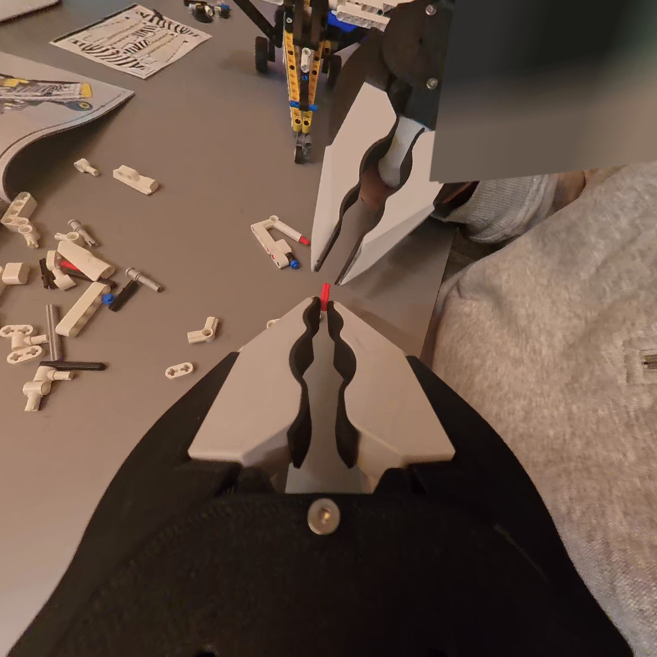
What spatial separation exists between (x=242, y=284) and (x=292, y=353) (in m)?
0.132

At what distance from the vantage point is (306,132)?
0.258 metres

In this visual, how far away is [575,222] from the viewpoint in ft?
0.654

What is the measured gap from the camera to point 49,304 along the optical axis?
175 millimetres

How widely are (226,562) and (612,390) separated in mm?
169

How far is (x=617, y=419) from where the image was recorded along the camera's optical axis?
0.119 meters

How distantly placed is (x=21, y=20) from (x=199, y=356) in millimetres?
441

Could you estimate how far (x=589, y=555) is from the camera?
10.3 cm

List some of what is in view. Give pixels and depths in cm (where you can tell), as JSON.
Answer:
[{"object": "white angled connector", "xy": [203, 331], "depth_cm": 18.2}, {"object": "sticker sheet", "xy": [131, 39], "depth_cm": 32.0}, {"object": "grey desk", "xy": [199, 199], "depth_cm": 23.7}, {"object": "open instruction booklet", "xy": [46, 117], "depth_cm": 22.1}, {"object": "small red plastic peg", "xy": [325, 293]}]

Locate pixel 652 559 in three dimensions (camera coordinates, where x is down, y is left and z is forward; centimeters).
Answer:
(7.7, -10.8, 9.2)

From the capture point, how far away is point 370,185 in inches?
8.23

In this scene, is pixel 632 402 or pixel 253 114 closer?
pixel 632 402

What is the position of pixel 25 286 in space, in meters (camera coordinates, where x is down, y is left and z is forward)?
(-0.027, 0.195, 0.177)

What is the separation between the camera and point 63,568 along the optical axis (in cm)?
12.6

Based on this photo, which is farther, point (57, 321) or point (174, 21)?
point (174, 21)

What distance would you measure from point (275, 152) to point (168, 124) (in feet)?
0.344

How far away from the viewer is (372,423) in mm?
72

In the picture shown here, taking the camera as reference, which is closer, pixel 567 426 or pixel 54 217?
pixel 567 426
